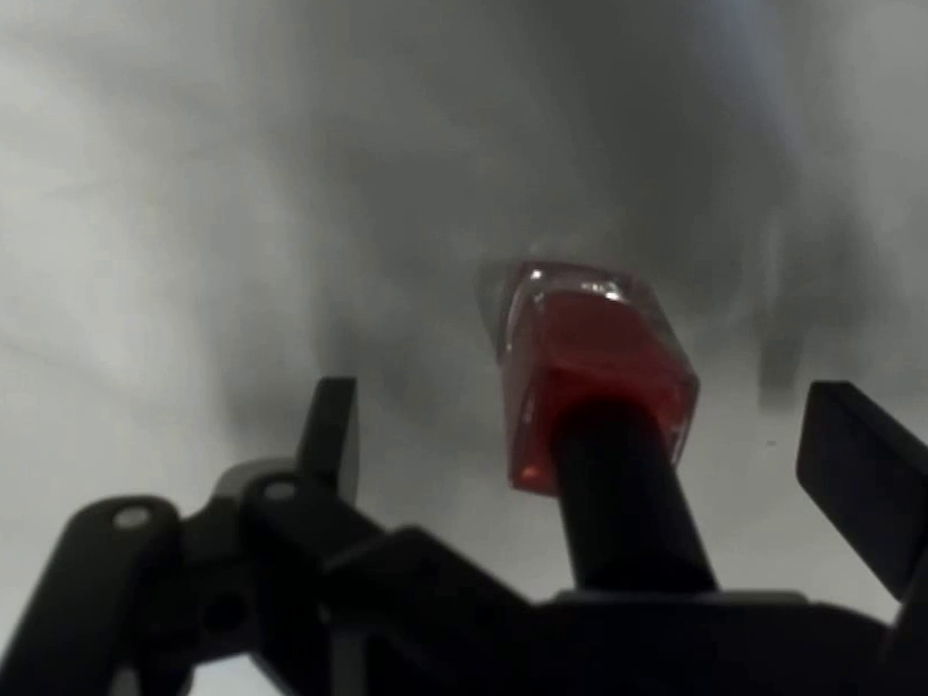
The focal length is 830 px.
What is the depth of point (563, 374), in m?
0.134
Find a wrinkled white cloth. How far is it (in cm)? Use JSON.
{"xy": [35, 277], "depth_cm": 17.2}
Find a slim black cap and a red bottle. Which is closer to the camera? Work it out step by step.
Slim black cap: pixel (632, 513), depth ≈ 11.0 cm
Red bottle: pixel (592, 333), depth ≈ 14.4 cm
Compare the depths: 11.0 < 14.4
Closer: slim black cap
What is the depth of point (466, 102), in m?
0.159
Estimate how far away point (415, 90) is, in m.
0.158
